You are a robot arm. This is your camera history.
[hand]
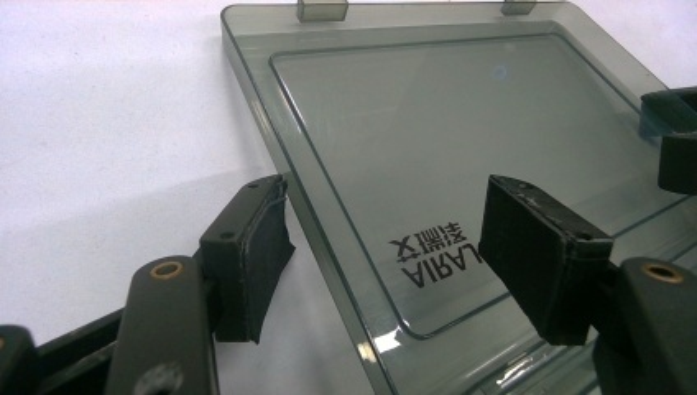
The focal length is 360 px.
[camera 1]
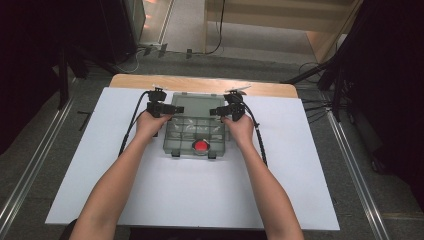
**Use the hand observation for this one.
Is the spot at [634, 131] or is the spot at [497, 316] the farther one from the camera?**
the spot at [634, 131]

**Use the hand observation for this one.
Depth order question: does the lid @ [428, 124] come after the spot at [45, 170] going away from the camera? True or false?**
true

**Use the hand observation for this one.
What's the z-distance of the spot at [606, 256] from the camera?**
0.062 m

